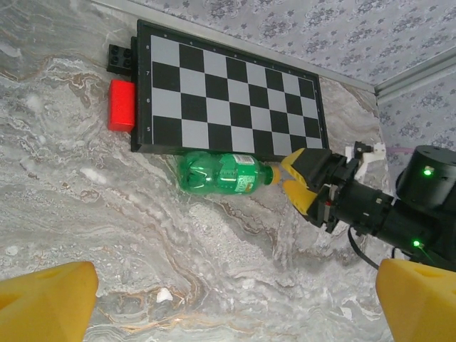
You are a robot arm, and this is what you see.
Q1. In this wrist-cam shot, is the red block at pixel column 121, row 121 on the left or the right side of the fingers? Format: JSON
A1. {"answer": "left"}

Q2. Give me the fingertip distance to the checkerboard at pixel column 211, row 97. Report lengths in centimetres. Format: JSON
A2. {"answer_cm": 35.7}

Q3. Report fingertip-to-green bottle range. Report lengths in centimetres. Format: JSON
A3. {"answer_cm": 29.5}

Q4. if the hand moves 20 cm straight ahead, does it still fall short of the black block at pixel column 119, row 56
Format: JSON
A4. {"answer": true}

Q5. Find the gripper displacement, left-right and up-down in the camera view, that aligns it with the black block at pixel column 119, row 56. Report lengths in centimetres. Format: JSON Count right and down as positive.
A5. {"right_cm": -15.9, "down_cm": -5.0}

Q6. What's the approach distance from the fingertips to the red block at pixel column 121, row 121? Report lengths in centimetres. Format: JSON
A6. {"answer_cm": 27.3}

